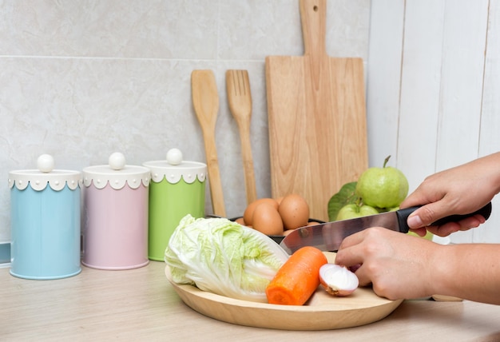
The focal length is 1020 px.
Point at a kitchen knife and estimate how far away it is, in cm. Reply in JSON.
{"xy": [358, 224], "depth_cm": 149.7}
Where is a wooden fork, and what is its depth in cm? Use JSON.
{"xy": [244, 123], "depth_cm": 176.2}
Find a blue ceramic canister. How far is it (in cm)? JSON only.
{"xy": [45, 221], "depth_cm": 148.3}
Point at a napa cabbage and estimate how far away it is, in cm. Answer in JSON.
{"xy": [224, 258], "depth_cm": 136.6}
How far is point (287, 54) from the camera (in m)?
1.832
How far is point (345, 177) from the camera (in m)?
1.865
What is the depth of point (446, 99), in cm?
176.5
